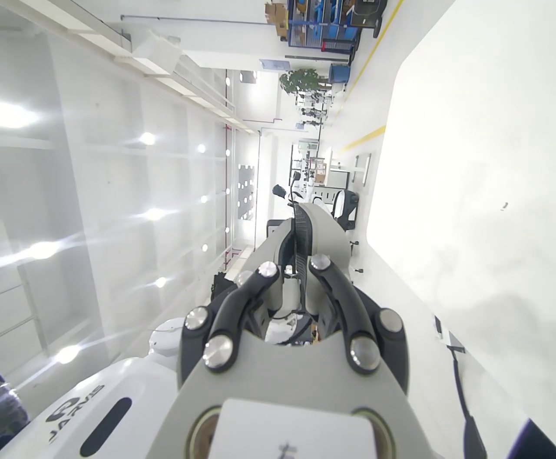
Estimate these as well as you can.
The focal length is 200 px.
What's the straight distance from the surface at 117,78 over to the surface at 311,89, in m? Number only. 4.28
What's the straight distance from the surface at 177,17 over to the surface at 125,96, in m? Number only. 2.01
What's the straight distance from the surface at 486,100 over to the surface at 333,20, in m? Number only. 5.01
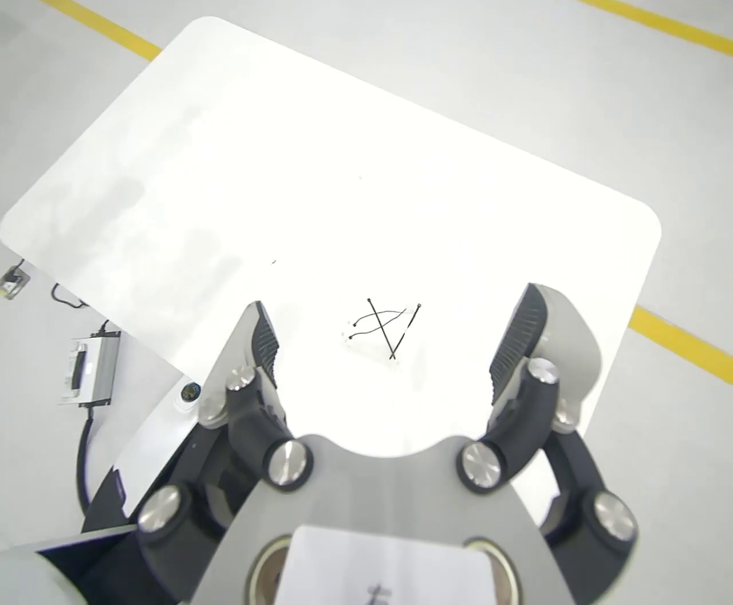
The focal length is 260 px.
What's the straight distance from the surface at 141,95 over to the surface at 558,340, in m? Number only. 0.80
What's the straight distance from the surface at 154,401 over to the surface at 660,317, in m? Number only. 1.67
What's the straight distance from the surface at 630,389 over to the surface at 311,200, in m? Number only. 0.77
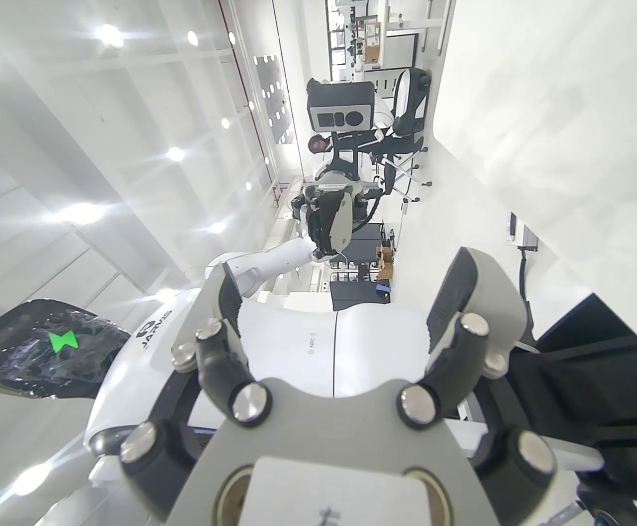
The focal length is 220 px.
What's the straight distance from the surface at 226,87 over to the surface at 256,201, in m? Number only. 2.76
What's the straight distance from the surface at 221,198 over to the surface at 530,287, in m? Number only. 5.78
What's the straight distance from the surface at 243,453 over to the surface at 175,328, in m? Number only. 0.45
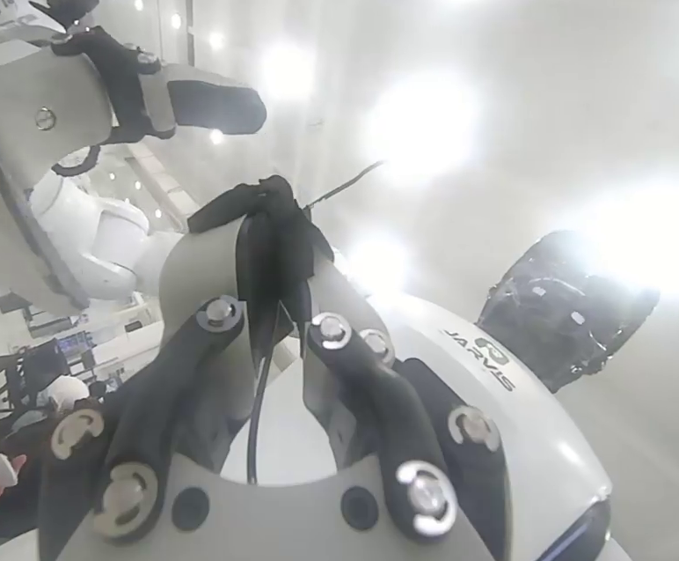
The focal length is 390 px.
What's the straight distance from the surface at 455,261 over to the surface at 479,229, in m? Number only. 0.48
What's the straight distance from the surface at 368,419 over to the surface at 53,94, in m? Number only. 0.16
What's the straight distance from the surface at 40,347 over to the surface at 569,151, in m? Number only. 5.04
